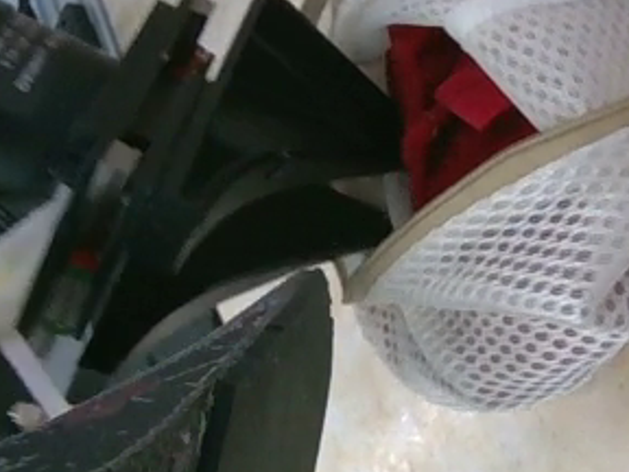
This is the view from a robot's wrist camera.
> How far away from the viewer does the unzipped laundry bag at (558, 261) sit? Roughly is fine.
22 centimeters
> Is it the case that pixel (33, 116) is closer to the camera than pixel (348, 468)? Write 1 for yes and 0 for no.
1
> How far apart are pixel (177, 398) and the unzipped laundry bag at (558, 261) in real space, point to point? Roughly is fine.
14 centimeters
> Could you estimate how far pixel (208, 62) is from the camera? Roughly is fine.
28 centimeters
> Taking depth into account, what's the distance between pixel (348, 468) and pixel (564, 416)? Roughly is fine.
13 centimeters
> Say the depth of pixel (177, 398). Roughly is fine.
10 centimeters
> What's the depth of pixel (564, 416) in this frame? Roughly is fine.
31 centimeters
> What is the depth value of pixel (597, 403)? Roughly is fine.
29 centimeters
